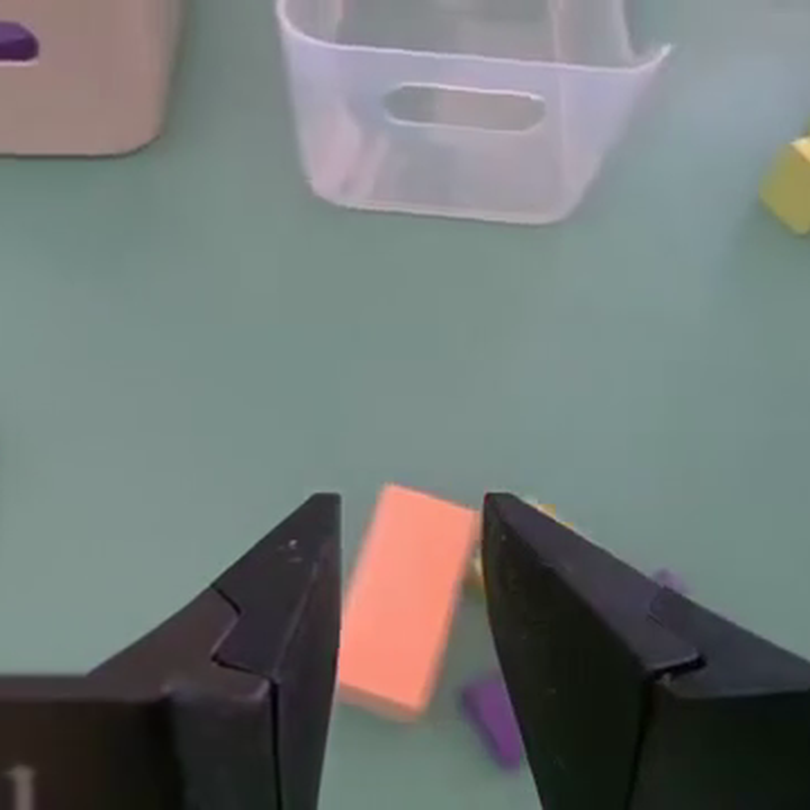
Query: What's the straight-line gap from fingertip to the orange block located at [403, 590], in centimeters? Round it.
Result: From the fingertips, the distance to the orange block located at [403, 590] comes to 10 centimeters.
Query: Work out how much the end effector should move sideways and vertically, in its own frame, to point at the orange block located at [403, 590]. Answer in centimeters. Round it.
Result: The in-plane displacement from the gripper axis to the orange block located at [403, 590] amounts to 1 centimeter right and 6 centimeters down.
